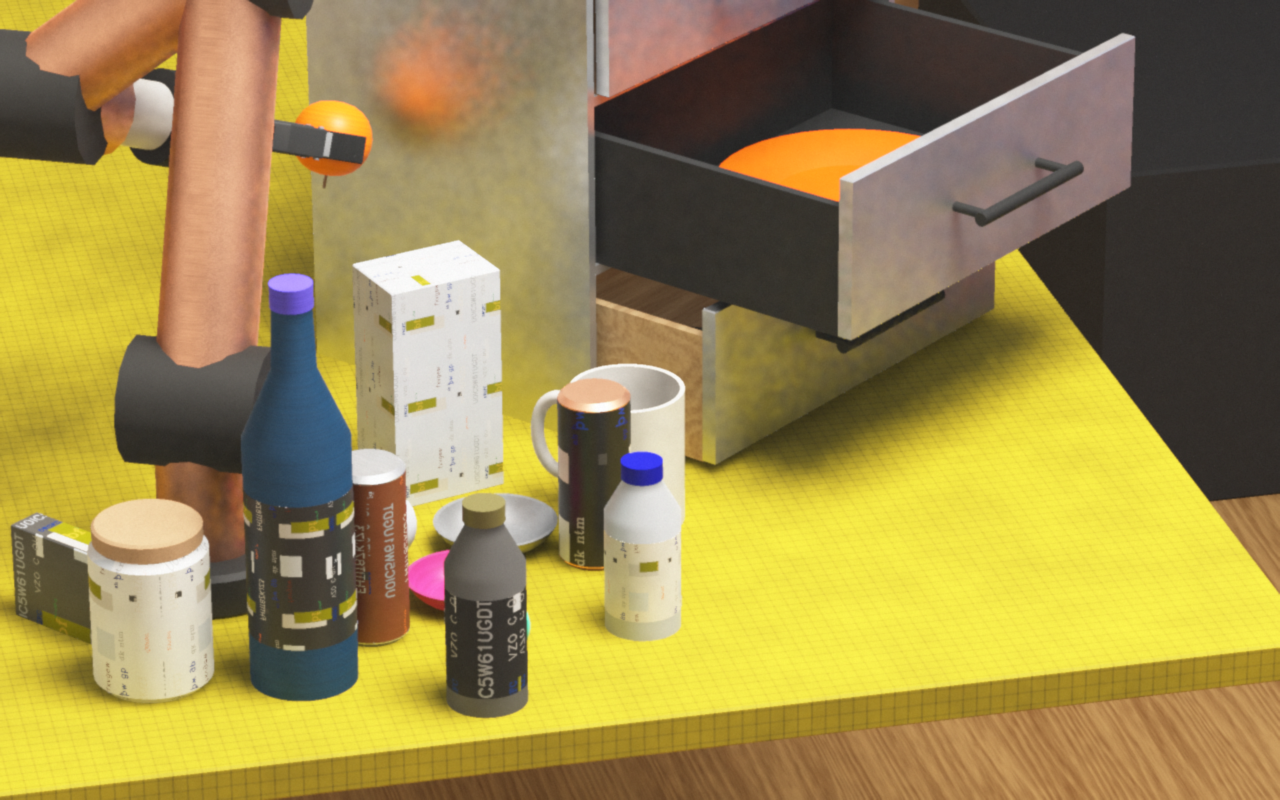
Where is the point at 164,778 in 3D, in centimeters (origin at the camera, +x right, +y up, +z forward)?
(-32.3, -25.7, 373.4)

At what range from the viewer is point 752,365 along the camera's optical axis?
13.632 feet

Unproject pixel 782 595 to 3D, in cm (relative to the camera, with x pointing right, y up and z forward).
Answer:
(10.3, -14.1, 397.1)

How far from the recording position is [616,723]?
3.798 m

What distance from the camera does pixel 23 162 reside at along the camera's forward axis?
4730mm

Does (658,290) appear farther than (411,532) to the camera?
Yes

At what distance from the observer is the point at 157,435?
3.899m

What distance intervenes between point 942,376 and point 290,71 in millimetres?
863

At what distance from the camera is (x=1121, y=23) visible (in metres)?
6.201

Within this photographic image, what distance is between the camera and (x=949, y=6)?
633.1 cm

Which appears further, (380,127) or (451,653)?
(380,127)

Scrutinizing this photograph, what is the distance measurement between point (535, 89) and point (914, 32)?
38.2cm

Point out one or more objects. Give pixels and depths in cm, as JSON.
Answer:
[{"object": "bottle", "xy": [642, 553], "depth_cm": 387.8}, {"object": "can", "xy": [589, 464], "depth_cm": 396.9}]

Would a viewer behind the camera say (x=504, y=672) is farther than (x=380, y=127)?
No

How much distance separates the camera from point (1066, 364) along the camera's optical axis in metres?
4.335

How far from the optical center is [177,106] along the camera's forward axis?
390.3 cm

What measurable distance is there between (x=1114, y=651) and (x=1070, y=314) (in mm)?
2112

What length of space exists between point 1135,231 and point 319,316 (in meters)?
1.675
